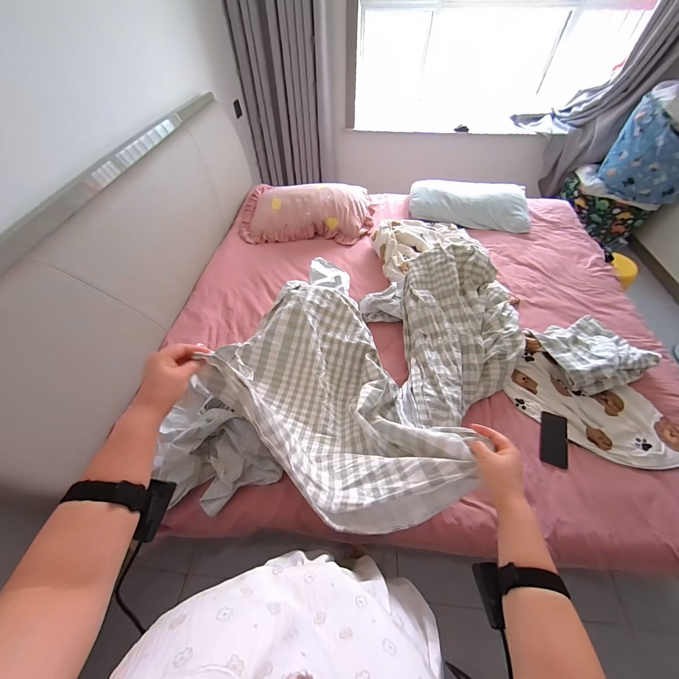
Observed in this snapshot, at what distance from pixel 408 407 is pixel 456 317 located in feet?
1.33

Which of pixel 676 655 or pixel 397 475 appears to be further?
pixel 676 655

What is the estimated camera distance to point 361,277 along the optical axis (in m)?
1.41

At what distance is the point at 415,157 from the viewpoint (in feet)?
7.81

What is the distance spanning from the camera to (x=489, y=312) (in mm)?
1075

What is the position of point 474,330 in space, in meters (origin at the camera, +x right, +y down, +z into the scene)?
(0.473, -0.032, 1.014)

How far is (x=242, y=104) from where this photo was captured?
83.50 inches

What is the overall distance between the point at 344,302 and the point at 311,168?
6.349ft

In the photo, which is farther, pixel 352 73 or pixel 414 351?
pixel 352 73

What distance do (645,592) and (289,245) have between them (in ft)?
6.50

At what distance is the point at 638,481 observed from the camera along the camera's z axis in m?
0.83

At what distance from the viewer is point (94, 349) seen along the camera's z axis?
3.090ft

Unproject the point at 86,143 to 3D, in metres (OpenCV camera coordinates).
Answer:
(-0.867, -0.670, 0.994)

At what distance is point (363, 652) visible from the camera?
0.737ft

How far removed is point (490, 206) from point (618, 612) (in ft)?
5.98

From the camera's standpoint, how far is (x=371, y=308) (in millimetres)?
1213

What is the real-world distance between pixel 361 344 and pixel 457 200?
120.9 centimetres

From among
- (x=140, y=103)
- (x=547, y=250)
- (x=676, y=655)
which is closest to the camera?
(x=676, y=655)

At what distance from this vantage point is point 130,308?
1.04m

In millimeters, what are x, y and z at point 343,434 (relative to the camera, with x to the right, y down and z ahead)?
(11, 271, 828)

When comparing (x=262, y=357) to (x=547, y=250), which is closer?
(x=262, y=357)

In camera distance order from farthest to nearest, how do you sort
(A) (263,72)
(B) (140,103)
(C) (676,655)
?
(A) (263,72) > (B) (140,103) > (C) (676,655)

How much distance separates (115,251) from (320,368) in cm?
79.8
